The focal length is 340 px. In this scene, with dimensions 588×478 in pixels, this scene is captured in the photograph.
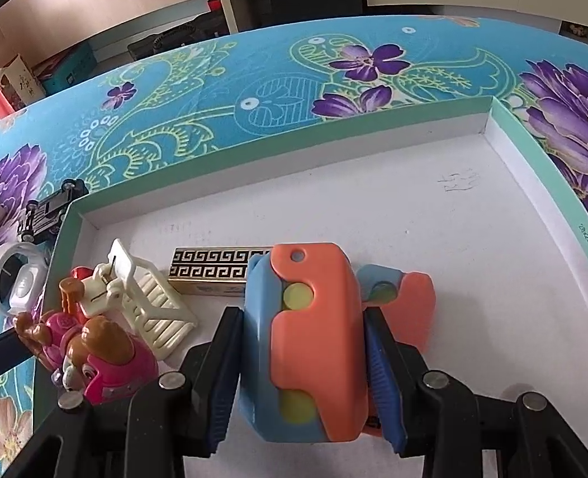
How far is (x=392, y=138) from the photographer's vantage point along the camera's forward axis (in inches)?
7.86

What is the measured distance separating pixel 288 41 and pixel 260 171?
0.175 metres

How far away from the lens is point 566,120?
0.637 ft

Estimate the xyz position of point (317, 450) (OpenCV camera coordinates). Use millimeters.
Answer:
(10, 89, 125)

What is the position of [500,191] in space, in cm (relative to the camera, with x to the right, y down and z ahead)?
(12.3, -2.8, 17.7)

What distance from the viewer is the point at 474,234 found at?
16.6 cm

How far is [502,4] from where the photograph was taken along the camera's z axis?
92.0 cm

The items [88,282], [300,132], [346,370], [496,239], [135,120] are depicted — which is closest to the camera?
[346,370]

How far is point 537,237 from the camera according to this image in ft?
0.514

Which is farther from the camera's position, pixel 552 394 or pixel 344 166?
pixel 344 166

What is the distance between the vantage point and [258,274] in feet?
0.393

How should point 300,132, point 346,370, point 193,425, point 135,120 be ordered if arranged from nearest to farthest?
point 193,425 → point 346,370 → point 300,132 → point 135,120

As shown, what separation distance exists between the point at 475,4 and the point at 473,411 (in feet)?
4.736

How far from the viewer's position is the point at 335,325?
0.107 m

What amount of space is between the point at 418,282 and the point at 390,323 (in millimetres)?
22

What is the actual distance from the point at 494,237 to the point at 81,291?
20.6cm

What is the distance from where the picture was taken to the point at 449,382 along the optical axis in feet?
0.248

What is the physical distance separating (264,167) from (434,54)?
0.631 ft

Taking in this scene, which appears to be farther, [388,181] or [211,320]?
[388,181]

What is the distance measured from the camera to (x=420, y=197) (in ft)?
0.605

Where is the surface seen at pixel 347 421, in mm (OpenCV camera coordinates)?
(16, 57, 94)

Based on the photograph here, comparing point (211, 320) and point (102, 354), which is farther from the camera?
point (211, 320)

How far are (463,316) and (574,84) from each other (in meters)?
0.263
